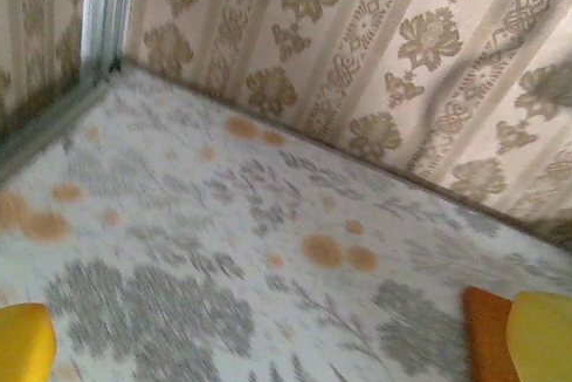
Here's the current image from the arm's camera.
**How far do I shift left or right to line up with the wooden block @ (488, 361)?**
17.9 cm to the right

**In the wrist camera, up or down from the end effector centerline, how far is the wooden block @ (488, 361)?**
24.8 cm down

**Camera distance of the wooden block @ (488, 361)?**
37.5 cm

